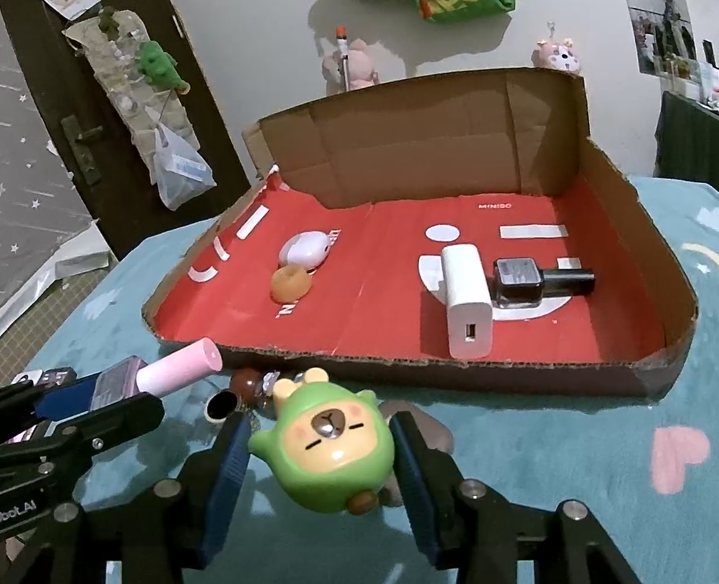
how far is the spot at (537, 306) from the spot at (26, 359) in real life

Approximately 1.095 meters.

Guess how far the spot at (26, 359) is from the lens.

It's 0.640 meters away.

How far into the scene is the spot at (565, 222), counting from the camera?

About 0.301 meters.

